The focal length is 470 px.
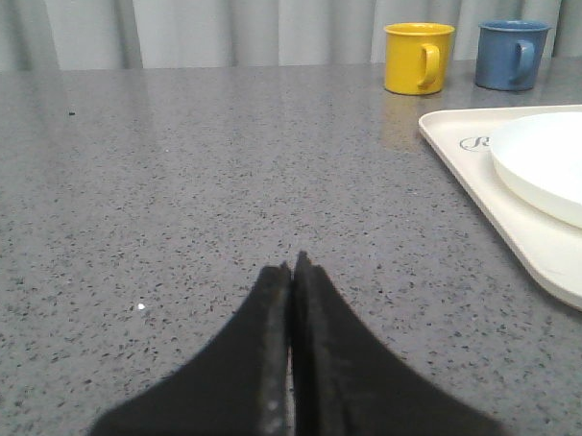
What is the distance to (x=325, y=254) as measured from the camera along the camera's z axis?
264 mm

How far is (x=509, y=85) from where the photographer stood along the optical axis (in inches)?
21.28

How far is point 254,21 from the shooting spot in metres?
0.678

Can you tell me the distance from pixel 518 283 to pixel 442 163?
153 millimetres

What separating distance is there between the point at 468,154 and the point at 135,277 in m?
0.273

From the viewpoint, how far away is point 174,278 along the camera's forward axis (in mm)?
249

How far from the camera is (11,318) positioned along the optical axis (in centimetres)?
22.5

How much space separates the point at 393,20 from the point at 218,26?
0.836ft

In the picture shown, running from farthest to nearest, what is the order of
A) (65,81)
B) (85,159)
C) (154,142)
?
(65,81), (154,142), (85,159)

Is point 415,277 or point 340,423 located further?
point 415,277

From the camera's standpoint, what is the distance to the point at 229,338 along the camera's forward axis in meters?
0.081

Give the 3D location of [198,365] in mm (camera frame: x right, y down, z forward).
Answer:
(-14, 22, 72)

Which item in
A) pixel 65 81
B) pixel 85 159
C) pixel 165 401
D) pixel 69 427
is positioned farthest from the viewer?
pixel 65 81

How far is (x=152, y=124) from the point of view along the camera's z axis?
1.538ft

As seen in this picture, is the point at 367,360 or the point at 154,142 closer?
the point at 367,360

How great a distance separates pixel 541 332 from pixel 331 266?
0.332ft

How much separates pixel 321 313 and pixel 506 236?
0.656 ft

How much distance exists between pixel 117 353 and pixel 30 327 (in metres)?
0.048

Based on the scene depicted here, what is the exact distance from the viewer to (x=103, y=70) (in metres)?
0.694

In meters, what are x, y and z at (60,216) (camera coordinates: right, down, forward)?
(-0.150, -0.001, 0.309)

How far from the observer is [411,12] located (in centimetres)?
67.9

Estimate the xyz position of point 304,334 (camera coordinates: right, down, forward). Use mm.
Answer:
(3, 22, 92)
